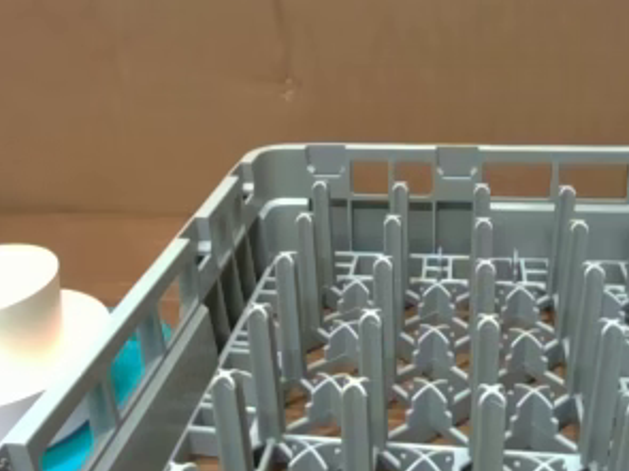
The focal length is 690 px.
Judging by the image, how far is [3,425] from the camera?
1.130 ft

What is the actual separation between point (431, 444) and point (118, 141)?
0.432 metres

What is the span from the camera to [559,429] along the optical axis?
0.362 m

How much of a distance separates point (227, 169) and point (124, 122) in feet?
0.340

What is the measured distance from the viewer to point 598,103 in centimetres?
55.5

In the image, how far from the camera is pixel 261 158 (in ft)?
1.653

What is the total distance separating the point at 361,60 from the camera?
0.580 m

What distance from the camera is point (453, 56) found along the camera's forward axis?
564 mm

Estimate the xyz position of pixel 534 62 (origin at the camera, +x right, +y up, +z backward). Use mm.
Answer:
(178, 140, -553)

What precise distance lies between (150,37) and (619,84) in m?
0.396

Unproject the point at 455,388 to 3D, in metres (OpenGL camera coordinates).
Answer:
(0.080, -0.087, -0.388)

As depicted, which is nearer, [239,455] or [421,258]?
[239,455]

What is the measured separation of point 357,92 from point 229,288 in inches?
9.19

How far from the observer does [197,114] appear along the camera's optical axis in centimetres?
62.9

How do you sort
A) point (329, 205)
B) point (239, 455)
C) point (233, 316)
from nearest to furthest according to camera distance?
1. point (239, 455)
2. point (233, 316)
3. point (329, 205)

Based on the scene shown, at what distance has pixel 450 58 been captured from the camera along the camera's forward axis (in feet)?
1.853

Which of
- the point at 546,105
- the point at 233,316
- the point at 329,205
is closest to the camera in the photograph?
the point at 233,316

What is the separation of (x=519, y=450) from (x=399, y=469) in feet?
0.212

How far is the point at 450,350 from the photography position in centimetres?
40.0

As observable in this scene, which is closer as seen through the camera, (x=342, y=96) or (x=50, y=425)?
(x=50, y=425)

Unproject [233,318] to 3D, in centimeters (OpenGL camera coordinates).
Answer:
(-5.1, -5.3, -44.5)

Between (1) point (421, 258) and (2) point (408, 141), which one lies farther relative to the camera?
(2) point (408, 141)

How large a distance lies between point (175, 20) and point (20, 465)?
44.9 centimetres
